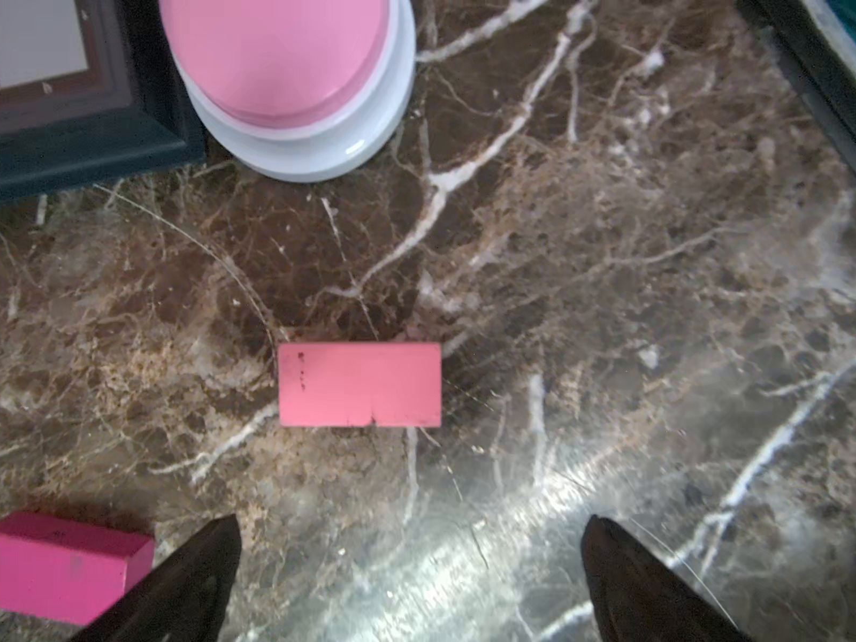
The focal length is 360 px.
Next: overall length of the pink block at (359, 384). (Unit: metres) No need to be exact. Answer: 0.06 m
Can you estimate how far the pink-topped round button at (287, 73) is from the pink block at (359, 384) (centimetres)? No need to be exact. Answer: 10 cm
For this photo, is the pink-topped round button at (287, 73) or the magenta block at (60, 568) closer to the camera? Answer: the pink-topped round button
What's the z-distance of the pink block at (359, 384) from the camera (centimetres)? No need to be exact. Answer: 13 cm
